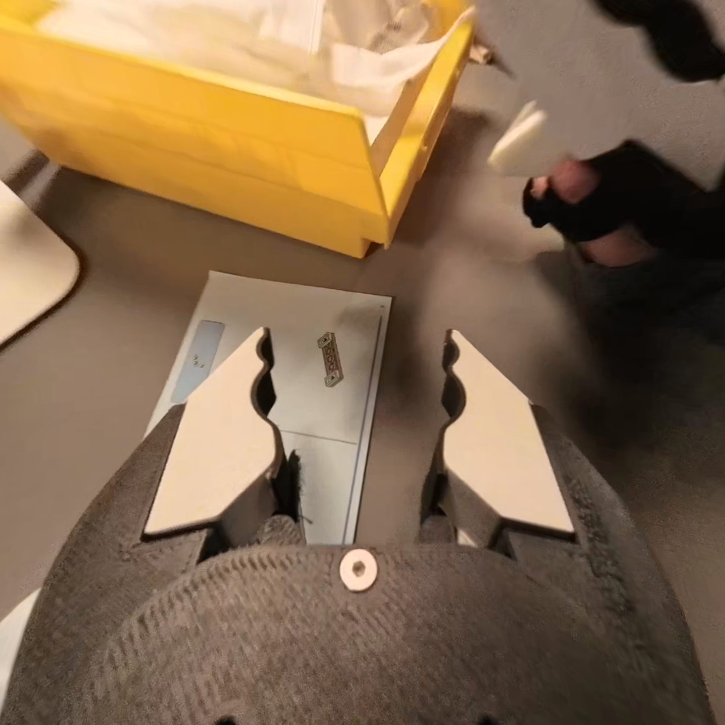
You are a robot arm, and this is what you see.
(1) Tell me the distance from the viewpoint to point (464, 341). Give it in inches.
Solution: approximately 4.8 inches
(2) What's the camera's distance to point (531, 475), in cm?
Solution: approximately 7.0 centimeters
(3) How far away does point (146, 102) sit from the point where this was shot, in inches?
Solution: approximately 5.8 inches
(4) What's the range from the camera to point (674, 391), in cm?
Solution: approximately 18.4 centimeters
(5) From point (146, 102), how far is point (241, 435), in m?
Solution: approximately 0.176 meters
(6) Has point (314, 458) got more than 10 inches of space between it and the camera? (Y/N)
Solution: N
